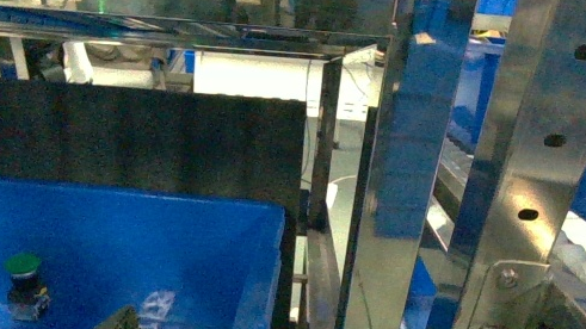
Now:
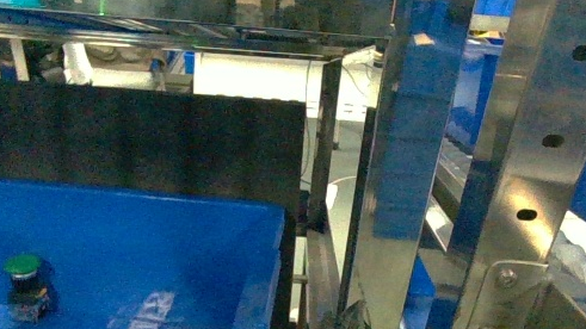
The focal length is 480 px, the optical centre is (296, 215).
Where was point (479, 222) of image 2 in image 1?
[480, 222]
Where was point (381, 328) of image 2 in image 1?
[381, 328]
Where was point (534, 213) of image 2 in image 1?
[535, 213]
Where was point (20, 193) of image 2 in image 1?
[20, 192]
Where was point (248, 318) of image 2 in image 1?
[249, 318]
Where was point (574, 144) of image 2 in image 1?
[576, 144]
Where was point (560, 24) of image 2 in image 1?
[562, 23]
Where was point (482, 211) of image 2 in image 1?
[483, 211]
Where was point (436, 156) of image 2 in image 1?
[437, 156]
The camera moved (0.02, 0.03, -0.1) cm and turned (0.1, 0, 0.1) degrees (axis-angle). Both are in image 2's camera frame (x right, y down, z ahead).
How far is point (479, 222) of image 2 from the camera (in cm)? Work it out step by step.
In image 1: (480, 222)
Lens distortion: small
With the camera's turn undone = (480, 222) rotated by (-0.1, 0, -0.1) degrees = (480, 223)
Disparity in x = 480 − 479 = 1 px, too small to triangulate
Estimated depth ≈ 31.0 cm
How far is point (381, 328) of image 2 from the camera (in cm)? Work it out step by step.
In image 1: (381, 328)
Lens distortion: small
With the camera's turn undone = (381, 328) rotated by (-0.1, 0, -0.1) degrees = (381, 329)
Disparity in y = 329 − 328 = 1 px, too small to triangulate
Estimated depth ≈ 30.9 cm
